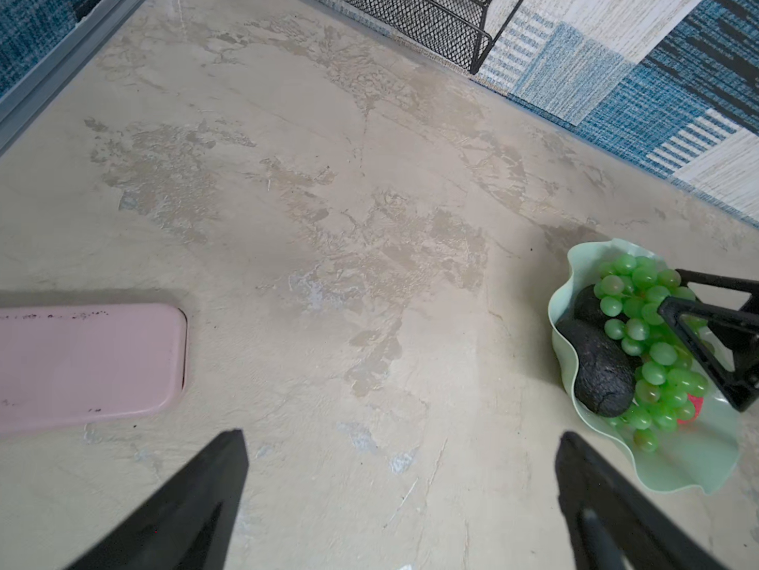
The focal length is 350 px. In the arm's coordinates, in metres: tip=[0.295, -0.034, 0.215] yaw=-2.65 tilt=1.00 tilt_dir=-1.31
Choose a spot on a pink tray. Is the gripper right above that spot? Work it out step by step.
Pink tray: pixel (26, 368)
Where the gripper would land: (304, 455)
Offset right in the picture ≈ -0.167 m
Offset up in the picture ≈ 0.043 m
Picture right, in the arm's axes = (cos(yaw), sin(yaw)) = (cos(-2.65), sin(-2.65)) = (-0.882, -0.472)
Picture up, in the arm's axes = (-sin(yaw), cos(yaw)) = (0.472, -0.882)
Move = offset right · picture right + offset up · picture up = -0.167 · (-0.882, -0.472) + 0.043 · (0.472, -0.882) = (0.168, 0.041) m
Goal = tip + move = (0.295, -0.034) + (0.168, 0.041) = (0.463, 0.007) m
Length of the move = √(0.168² + 0.041²) = 0.173 m
Lined up (within 0.02 m)? 0.173 ≥ 0.02, so no
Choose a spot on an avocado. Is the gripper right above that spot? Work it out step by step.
Avocado: pixel (605, 375)
Where the gripper would land: (304, 455)
Offset right in the picture ≈ 0.248 m
Offset up in the picture ≈ 0.057 m
Picture right, in the arm's axes = (cos(yaw), sin(yaw)) = (cos(-2.65), sin(-2.65)) = (-0.882, -0.472)
Picture up, in the arm's axes = (-sin(yaw), cos(yaw)) = (0.472, -0.882)
Move = offset right · picture right + offset up · picture up = 0.248 · (-0.882, -0.472) + 0.057 · (0.472, -0.882) = (-0.192, -0.167) m
Goal = tip + move = (0.295, -0.034) + (-0.192, -0.167) = (0.103, -0.201) m
Length of the move = √((-0.192)² + (-0.167)²) = 0.254 m
Lined up (within 0.02 m)? 0.254 ≥ 0.02, so no
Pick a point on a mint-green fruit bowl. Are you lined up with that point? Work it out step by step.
Mint-green fruit bowl: pixel (695, 459)
Where the gripper would land: (304, 455)
Offset right in the picture ≈ 0.360 m
Offset up in the picture ≈ -0.006 m
Picture right, in the arm's axes = (cos(yaw), sin(yaw)) = (cos(-2.65), sin(-2.65)) = (-0.882, -0.472)
Picture up, in the arm's axes = (-sin(yaw), cos(yaw)) = (0.472, -0.882)
Move = offset right · picture right + offset up · picture up = 0.360 · (-0.882, -0.472) + (-0.006) · (0.472, -0.882) = (-0.320, -0.165) m
Goal = tip + move = (0.295, -0.034) + (-0.320, -0.165) = (-0.025, -0.199) m
Length of the move = √((-0.320)² + (-0.165)²) = 0.360 m
Lined up (within 0.02 m)? 0.360 ≥ 0.02, so no
